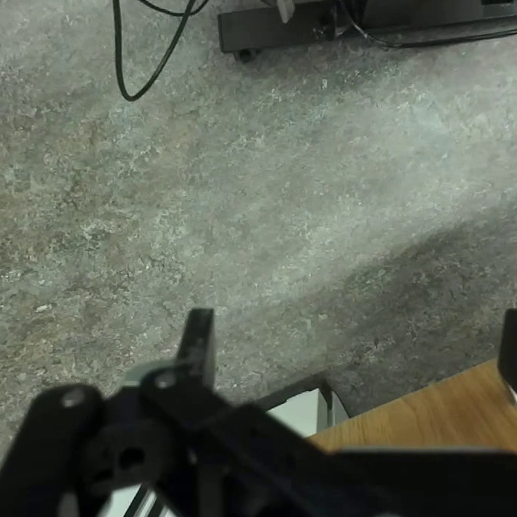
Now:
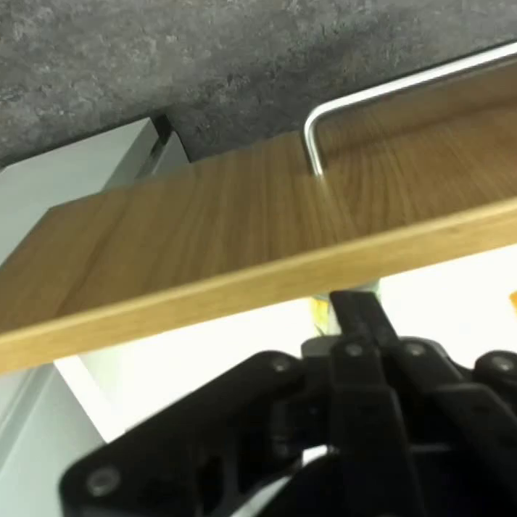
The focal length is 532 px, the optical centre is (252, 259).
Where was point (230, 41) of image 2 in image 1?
[373, 312]
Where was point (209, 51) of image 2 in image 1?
[356, 322]
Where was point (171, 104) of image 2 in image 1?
[327, 368]
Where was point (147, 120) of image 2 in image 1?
[317, 389]
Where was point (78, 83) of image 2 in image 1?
[248, 360]
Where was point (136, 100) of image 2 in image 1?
[297, 368]
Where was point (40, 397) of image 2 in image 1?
out of view
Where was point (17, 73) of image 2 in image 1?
hidden
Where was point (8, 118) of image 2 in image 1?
hidden
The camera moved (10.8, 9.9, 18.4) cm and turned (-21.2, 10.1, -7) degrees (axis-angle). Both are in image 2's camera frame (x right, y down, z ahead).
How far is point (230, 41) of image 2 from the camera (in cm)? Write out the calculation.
Same point in image 1: (373, 312)
Lens distortion: small
Without the rotation = (373, 312) rotated by (21.2, -10.1, 7) degrees = (283, 121)
Shift in y = 121 - 41 = 80 px
Pixels from centre = 121 - 259 = -138 px
Depth = (focal length * move down - pixels from centre * move ahead) / shift = (532 * 9.9 - (-138) * 18.4) / 80 = (5266.8 - (-2539.2)) / 80 = 7806 / 80 = 97.6 cm
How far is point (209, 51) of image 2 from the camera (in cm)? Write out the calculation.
Same point in image 1: (356, 322)
Lens distortion: small
Without the rotation = (356, 322) rotated by (21.2, -10.1, 7) degrees = (265, 129)
Shift in y = 129 - 51 = 78 px
Pixels from centre = 129 - 259 = -130 px
Depth = (focal length * move down - pixels from centre * move ahead) / shift = (532 * 9.9 - (-130) * 18.4) / 78 = (5266.8 - (-2392)) / 78 = 7658.8 / 78 = 98.2 cm
